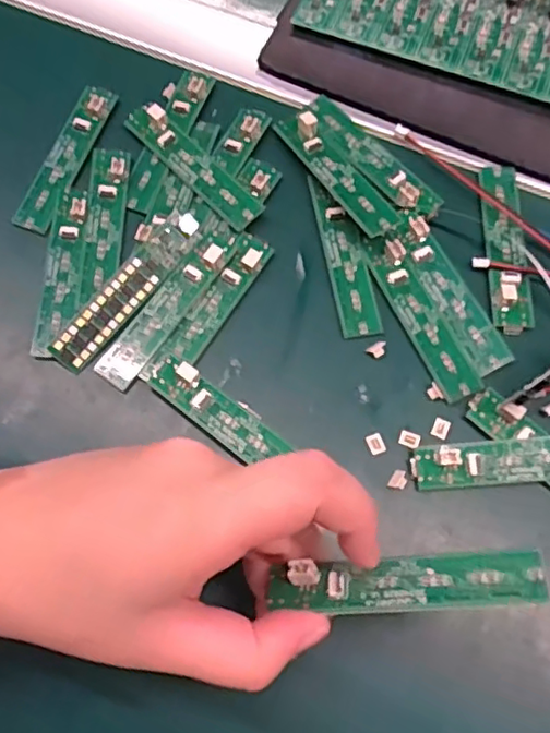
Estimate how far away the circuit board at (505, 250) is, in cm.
29.9
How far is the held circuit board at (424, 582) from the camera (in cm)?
20.2
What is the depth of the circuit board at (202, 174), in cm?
30.9
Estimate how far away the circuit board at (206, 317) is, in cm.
29.1
